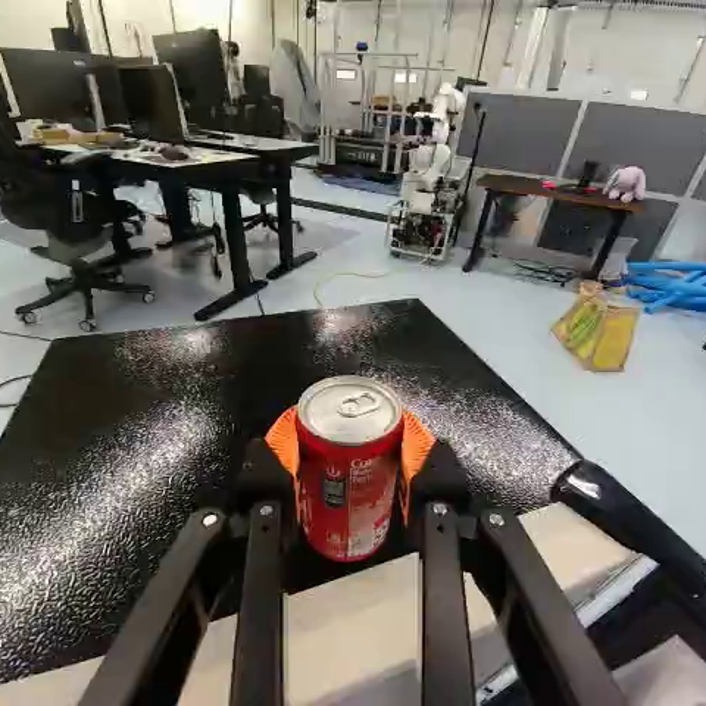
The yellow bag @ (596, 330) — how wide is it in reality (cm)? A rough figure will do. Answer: 37 cm.
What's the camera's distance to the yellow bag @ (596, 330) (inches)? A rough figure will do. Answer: 71 in.
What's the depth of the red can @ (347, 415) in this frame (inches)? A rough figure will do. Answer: 7 in.
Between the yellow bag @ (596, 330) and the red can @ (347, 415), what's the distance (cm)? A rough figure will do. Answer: 207 cm.
